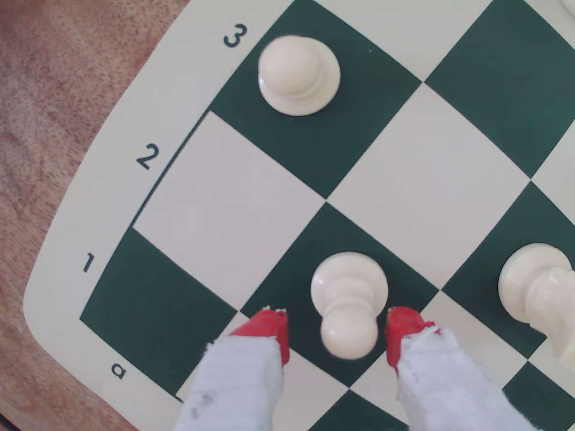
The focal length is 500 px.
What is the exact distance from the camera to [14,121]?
0.404ft

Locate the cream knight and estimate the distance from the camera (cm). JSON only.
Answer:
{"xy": [550, 296], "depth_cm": 9.8}

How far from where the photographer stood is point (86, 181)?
122mm

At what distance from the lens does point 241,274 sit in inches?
4.86

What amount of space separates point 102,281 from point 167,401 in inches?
1.60

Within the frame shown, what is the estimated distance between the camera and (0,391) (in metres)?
0.15

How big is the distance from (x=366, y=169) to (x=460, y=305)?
0.04 metres

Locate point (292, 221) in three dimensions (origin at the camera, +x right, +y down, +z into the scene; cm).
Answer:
(0.1, 0.1, 12.0)

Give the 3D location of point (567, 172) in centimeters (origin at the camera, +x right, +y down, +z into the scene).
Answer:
(7.2, -1.2, 11.0)

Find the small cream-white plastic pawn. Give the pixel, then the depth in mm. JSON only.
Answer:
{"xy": [349, 305], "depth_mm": 100}

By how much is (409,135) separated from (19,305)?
0.432 feet

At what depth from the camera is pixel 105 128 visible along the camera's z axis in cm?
11.9

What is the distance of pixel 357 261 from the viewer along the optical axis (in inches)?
4.52

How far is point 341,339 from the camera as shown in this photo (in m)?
0.10

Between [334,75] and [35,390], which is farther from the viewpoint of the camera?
[35,390]

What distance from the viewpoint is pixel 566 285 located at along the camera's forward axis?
96 millimetres

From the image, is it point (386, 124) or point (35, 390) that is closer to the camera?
point (386, 124)

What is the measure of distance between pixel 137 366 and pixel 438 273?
0.09 meters
